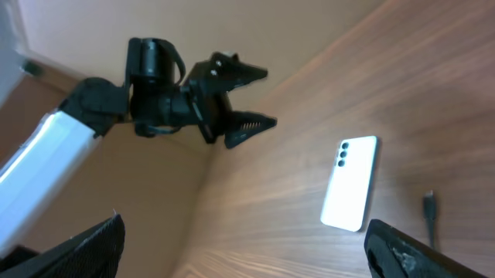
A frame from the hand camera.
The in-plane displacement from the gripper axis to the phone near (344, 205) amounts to 15.2 cm right and 18.3 cm down.
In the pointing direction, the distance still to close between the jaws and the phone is 23.7 cm.
